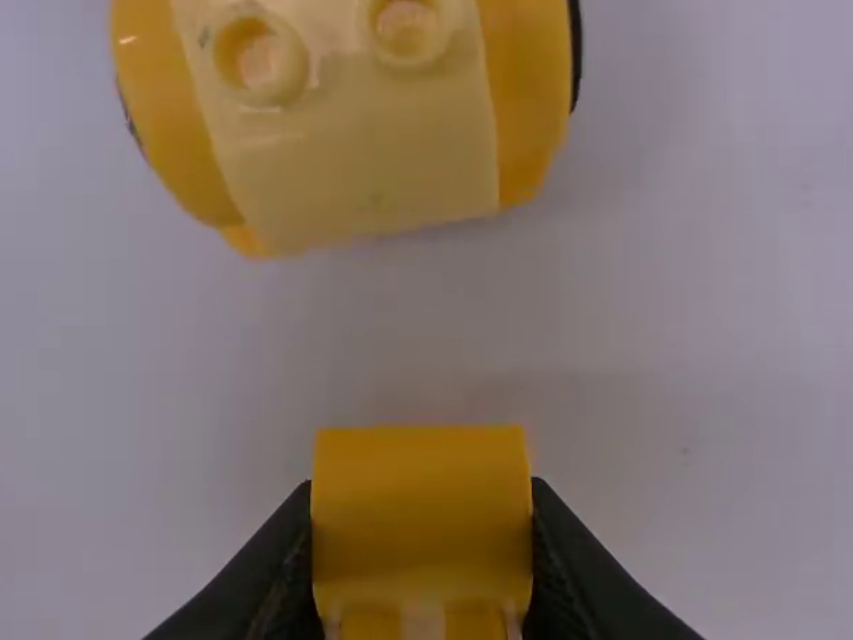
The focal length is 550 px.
What is the full left/right, up/down, forward/back move of the jaws toward the small rounded yellow block at pixel 314,105? Report lengths in m. Roughly is fine. Number only. Use signs: + is right and up and forward.
-0.01, +0.07, -0.01
Distance, please: fingertips to the pale yellow block at pixel 373,142. Report lengths in m. Roughly is fine. Number only.
0.06
